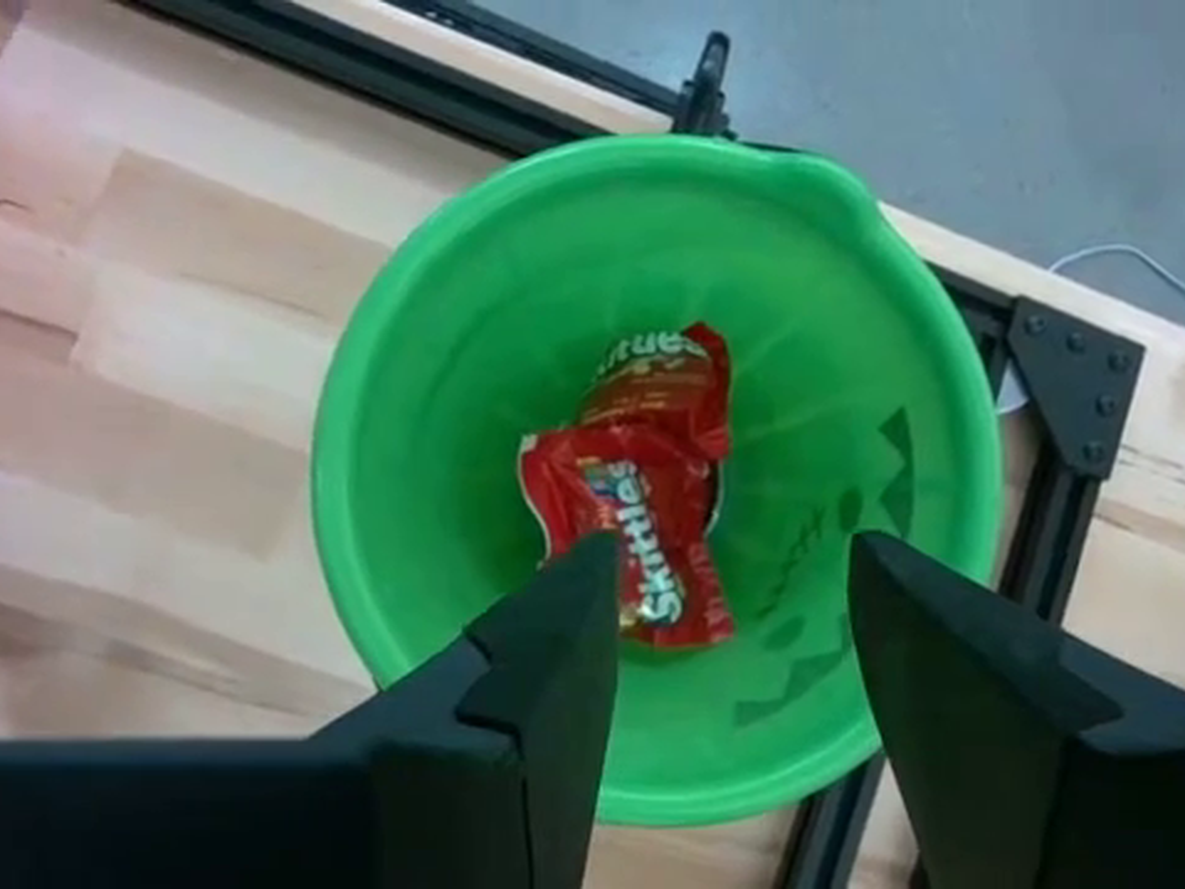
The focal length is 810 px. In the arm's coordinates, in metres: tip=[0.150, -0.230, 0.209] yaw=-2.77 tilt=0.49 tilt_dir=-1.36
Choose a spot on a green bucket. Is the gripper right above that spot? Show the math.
Green bucket: at (638, 233)
Spot straight below the gripper: (671, 554)
Gap right in the picture ≈ -0.013 m
Gap up in the picture ≈ 0.092 m
Picture right, in the arm's axes = (cos(yaw), sin(yaw)) = (cos(-2.77), sin(-2.77)) = (-0.932, -0.363)
Picture up, in the arm's axes = (-sin(yaw), cos(yaw)) = (0.363, -0.932)
Move = gap right × picture right + gap up × picture up = -0.013 × (-0.932, -0.363) + 0.092 × (0.363, -0.932) = (0.046, -0.081) m
Target = tip + move = (0.150, -0.230) + (0.046, -0.081) = (0.196, -0.311) m
Distance to move = √(0.046² + (-0.081)²) = 0.093 m
Lined up (within 0.02 m)? 0.093 ≥ 0.02, so no
